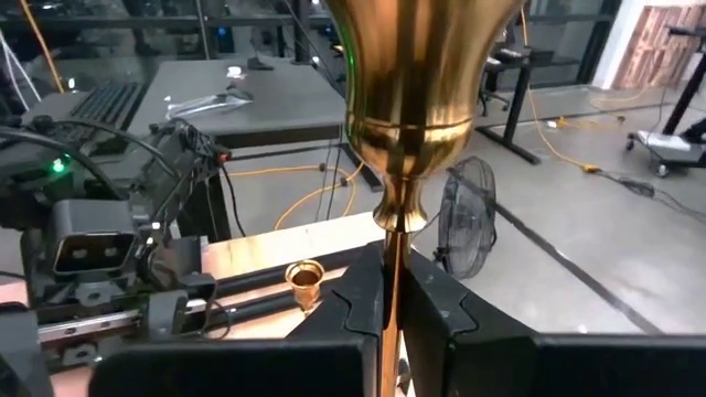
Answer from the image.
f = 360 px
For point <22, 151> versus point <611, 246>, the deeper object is point <611, 246>.
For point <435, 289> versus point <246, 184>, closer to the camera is point <435, 289>.
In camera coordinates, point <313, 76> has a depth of 102.9 centimetres.
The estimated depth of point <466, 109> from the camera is 7.8 centimetres.
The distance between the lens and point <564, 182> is 264.0 centimetres.
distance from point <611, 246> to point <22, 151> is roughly 247.2 centimetres
